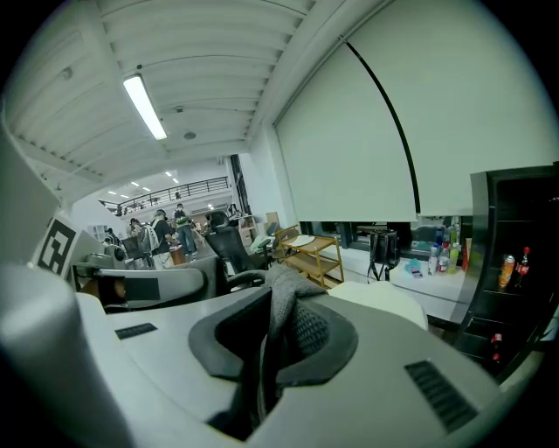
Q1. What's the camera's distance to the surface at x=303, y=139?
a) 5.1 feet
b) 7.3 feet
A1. a)

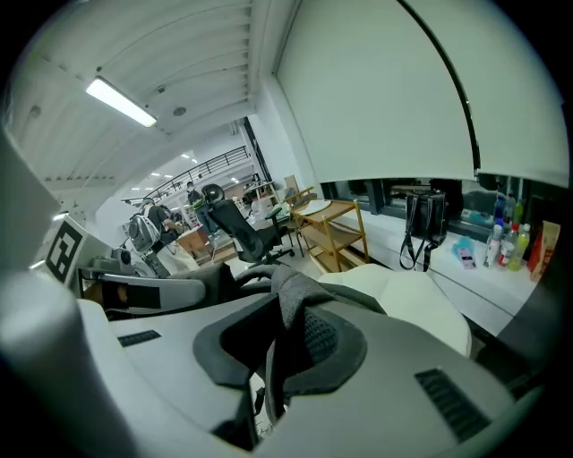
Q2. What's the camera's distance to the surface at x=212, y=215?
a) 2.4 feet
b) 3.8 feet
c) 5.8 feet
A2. b)

